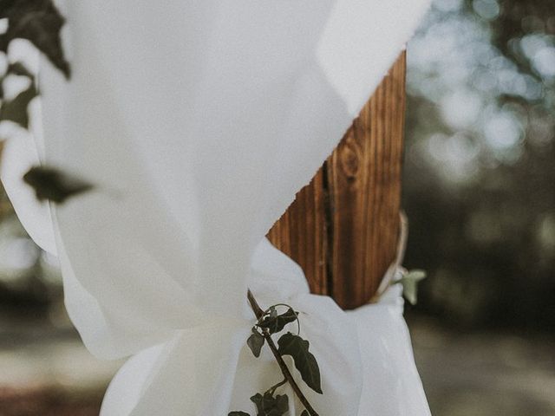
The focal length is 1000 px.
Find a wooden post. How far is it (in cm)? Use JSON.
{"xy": [353, 204], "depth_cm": 68.6}
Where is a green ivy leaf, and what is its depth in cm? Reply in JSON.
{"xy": [54, 184], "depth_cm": 54.3}
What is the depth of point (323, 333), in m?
0.599
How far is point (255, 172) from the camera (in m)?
0.560
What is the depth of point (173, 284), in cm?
56.4
